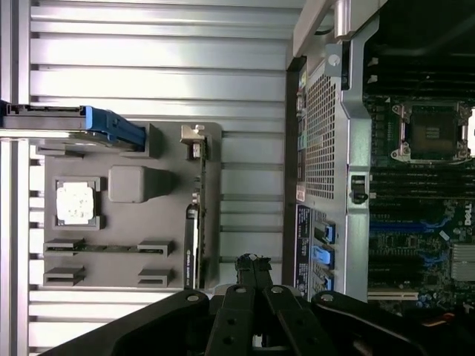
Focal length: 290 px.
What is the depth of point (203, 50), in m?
0.367
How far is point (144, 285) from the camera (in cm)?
34.3
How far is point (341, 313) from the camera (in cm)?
9.2
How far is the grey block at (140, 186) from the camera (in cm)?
22.6
